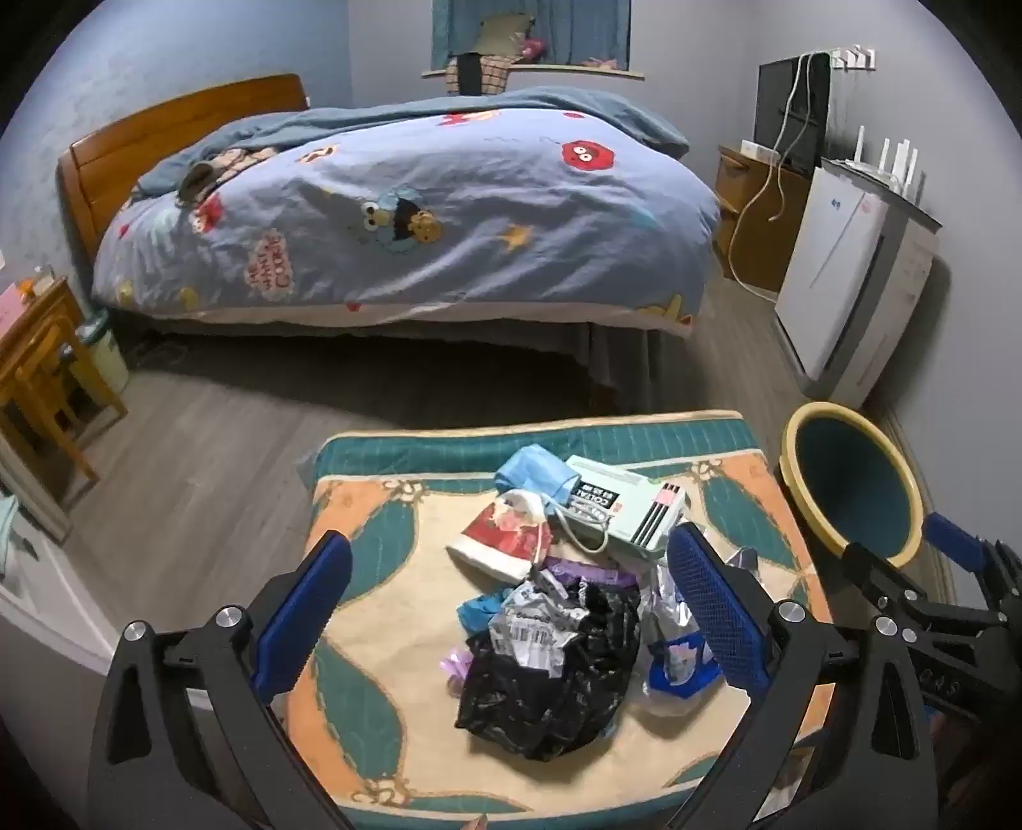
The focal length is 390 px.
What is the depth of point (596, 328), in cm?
57.9
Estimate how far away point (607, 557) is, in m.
0.314
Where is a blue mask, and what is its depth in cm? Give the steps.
Position in the image: (537, 471)
Edge pixels: (503, 465), (577, 480)
Size in the image = √((577 - 503)² + (480 - 465)²) = 76 px
Physical size ≈ 6.7 cm
Distance from the camera = focal length · physical size / size in the image = 390 · 6.7 / 76 = 34.4 cm
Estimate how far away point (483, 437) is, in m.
0.412
